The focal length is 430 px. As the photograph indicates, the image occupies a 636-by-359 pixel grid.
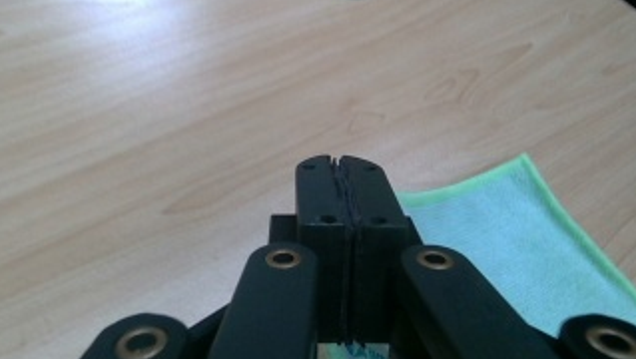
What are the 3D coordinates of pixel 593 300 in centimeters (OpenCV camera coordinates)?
(15.9, 7.0, 25.0)

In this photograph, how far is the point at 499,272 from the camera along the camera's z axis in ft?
0.814

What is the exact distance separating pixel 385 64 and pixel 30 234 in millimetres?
252

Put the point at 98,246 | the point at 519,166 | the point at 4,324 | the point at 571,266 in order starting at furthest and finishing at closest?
the point at 519,166 > the point at 571,266 > the point at 98,246 > the point at 4,324

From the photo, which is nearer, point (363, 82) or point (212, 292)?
point (212, 292)

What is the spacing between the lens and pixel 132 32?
298 mm

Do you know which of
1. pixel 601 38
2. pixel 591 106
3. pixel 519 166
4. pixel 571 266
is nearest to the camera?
pixel 571 266

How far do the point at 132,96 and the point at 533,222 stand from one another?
0.860 ft

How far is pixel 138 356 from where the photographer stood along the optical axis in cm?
5.8

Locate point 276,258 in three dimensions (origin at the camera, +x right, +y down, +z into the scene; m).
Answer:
(-0.008, 0.015, 0.079)

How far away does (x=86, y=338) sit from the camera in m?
0.190

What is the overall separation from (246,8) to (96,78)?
0.406 ft

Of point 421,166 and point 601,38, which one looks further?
point 601,38

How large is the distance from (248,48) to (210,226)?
0.465 feet

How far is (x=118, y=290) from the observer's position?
0.669ft

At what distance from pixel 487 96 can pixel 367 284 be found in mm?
280

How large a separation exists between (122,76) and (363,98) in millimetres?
159

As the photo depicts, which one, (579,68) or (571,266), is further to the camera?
(579,68)

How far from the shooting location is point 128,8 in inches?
12.20

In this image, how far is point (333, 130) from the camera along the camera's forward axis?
28.3 centimetres

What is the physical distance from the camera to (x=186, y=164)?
24.9 centimetres

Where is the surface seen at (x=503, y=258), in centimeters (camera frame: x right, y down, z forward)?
(10.8, 4.6, 25.4)

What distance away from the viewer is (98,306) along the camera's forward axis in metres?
0.198
